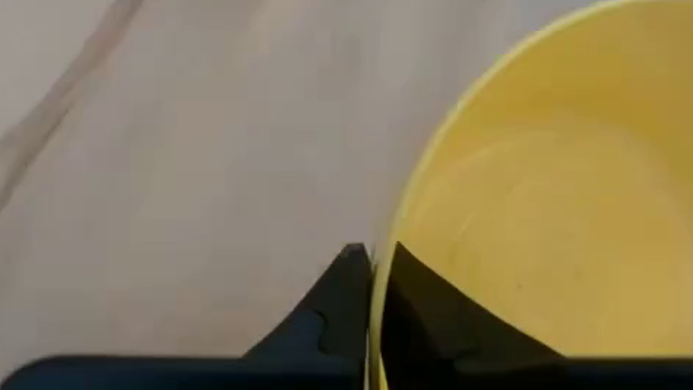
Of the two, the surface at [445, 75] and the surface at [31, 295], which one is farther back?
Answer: surface at [445, 75]
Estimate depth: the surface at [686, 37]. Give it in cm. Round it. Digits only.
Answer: 11
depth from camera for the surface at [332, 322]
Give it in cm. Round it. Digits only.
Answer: 7
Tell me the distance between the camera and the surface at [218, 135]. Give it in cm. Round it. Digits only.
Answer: 20
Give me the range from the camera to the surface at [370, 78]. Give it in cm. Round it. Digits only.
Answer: 25
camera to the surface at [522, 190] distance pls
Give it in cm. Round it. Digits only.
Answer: 13
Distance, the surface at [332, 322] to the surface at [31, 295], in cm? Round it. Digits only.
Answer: 13
